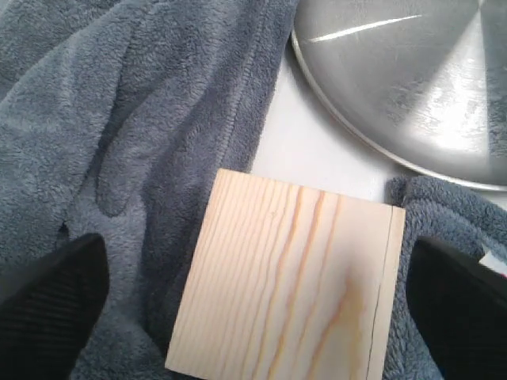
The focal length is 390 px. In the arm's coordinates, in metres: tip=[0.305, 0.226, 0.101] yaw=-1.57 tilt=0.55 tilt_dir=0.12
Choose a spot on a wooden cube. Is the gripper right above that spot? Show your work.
Wooden cube: pixel (292, 284)
Where the gripper would land: (261, 276)
Error right in the picture ≈ 0.013 m
Error up in the picture ≈ -0.003 m
Picture right, in the arm's axes = (cos(yaw), sin(yaw)) = (cos(-1.57), sin(-1.57)) = (0.001, -1.000)
Picture up, in the arm's axes = (-sin(yaw), cos(yaw)) = (1.000, 0.001)
Move = error right × picture right + error up × picture up = 0.013 × (0.001, -1.000) + (-0.003) × (1.000, 0.001) = (-0.003, -0.013) m
Goal = tip + move = (0.305, 0.226) + (-0.003, -0.013) = (0.302, 0.213) m
Distance to move = √((-0.003)² + (-0.013)²) = 0.013 m
Lined up (within 0.02 m)? 0.013 < 0.02, so yes
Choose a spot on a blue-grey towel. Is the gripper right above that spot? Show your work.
Blue-grey towel: pixel (159, 119)
Where the gripper would land: (261, 276)
Error right in the picture ≈ -0.063 m
Error up in the picture ≈ 0.085 m
Picture right, in the arm's axes = (cos(yaw), sin(yaw)) = (cos(-1.57), sin(-1.57)) = (0.001, -1.000)
Picture up, in the arm's axes = (-sin(yaw), cos(yaw)) = (1.000, 0.001)
Move = error right × picture right + error up × picture up = -0.063 × (0.001, -1.000) + 0.085 × (1.000, 0.001) = (0.085, 0.063) m
Goal = tip + move = (0.305, 0.226) + (0.085, 0.063) = (0.390, 0.289) m
Distance to move = √(0.085² + 0.063²) = 0.106 m
Lined up (within 0.02 m)? 0.106 ≥ 0.02, so no
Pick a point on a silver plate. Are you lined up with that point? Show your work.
Silver plate: pixel (404, 80)
Where the gripper would land: (261, 276)
Error right in the picture ≈ 0.090 m
Error up in the picture ≈ 0.121 m
Picture right, in the arm's axes = (cos(yaw), sin(yaw)) = (cos(-1.57), sin(-1.57)) = (0.001, -1.000)
Picture up, in the arm's axes = (-sin(yaw), cos(yaw)) = (1.000, 0.001)
Move = error right × picture right + error up × picture up = 0.090 × (0.001, -1.000) + 0.121 × (1.000, 0.001) = (0.121, -0.090) m
Goal = tip + move = (0.305, 0.226) + (0.121, -0.090) = (0.426, 0.136) m
Distance to move = √(0.121² + (-0.090)²) = 0.151 m
Lined up (within 0.02 m)? 0.151 ≥ 0.02, so no
